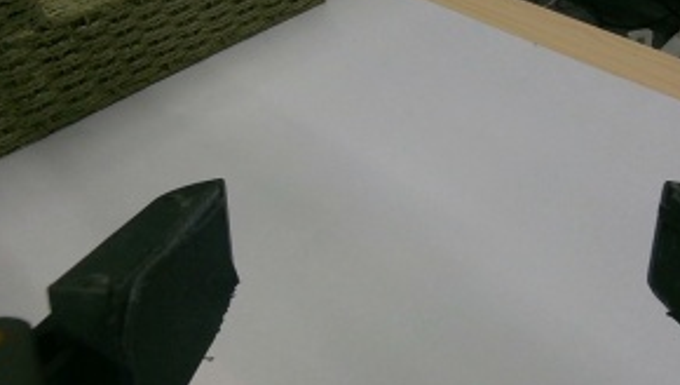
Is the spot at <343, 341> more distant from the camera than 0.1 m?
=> Yes
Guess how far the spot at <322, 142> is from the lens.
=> 0.355 m
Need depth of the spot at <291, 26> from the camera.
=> 0.457 m
